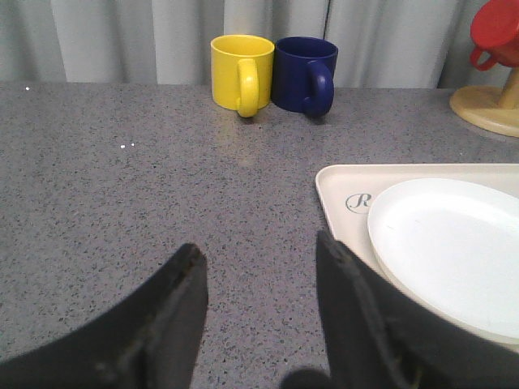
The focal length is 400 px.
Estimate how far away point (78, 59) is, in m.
0.599
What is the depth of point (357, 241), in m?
0.364
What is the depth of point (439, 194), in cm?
41.3
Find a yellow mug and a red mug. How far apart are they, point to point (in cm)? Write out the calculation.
Yellow mug: at (240, 57), depth: about 51.6 cm
Red mug: at (495, 27), depth: about 48.1 cm
Difference in the image plane: about 30.9 cm
Depth difference = 51.6 - 48.1 = 3.5 cm
Total distance = sqrt(difference in the image plane^2 + depth difference^2) = sqrt(30.9^2 + 3.5^2) = 31.1 cm
